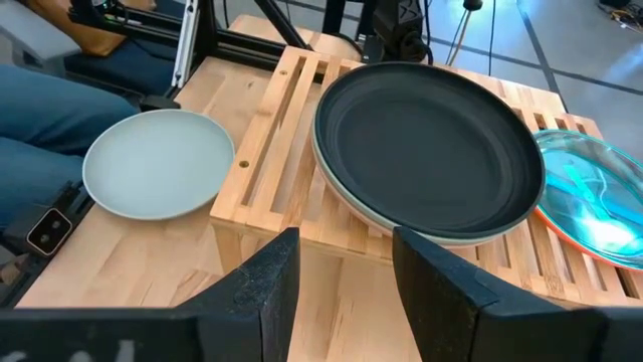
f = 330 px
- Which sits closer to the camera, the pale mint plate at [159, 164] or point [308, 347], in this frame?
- point [308, 347]
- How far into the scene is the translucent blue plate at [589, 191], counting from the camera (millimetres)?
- 319 mm
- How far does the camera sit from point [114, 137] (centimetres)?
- 46.5 cm
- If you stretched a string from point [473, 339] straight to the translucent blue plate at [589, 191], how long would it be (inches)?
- 13.8 in
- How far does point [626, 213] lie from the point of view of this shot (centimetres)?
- 30.8 cm
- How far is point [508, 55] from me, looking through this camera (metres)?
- 2.533 m
